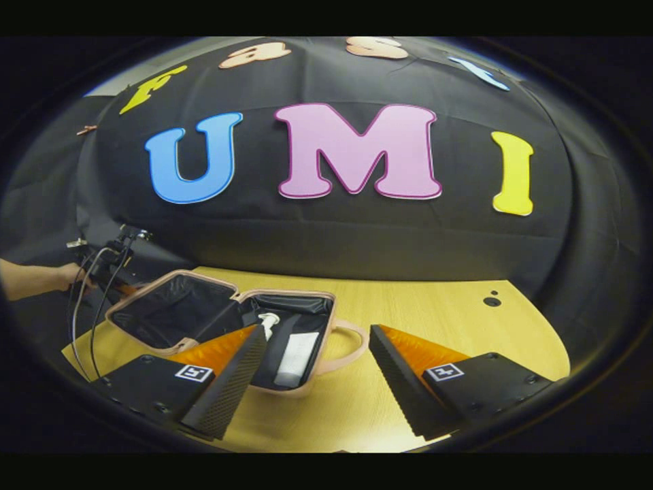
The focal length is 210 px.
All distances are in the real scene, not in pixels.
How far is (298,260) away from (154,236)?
50.6cm

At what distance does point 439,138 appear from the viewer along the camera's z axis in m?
0.369

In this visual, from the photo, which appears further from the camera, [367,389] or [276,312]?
[276,312]

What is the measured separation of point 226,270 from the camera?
26.99 inches

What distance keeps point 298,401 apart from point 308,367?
7.5cm

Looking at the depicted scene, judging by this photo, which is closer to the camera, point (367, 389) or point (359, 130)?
point (367, 389)

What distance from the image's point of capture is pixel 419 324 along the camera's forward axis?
413 mm

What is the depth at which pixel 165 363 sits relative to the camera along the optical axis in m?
0.056

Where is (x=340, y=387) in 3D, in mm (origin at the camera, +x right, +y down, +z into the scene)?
(28, 264, 258)

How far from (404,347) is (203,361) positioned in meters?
0.116

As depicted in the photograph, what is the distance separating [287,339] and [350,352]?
0.425 feet

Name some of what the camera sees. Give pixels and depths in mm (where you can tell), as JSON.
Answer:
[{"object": "white tube", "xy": [295, 351], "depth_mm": 330}, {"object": "white pump bottle", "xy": [269, 322]}, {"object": "table", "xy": [444, 320], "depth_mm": 416}]

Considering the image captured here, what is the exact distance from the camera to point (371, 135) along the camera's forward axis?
0.387 meters

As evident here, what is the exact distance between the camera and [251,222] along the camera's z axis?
519 mm

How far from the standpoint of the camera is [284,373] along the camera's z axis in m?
0.274

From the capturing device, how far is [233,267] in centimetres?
64.6

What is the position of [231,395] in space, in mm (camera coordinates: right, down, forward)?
(-43, 78, 61)

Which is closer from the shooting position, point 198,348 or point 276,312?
point 198,348
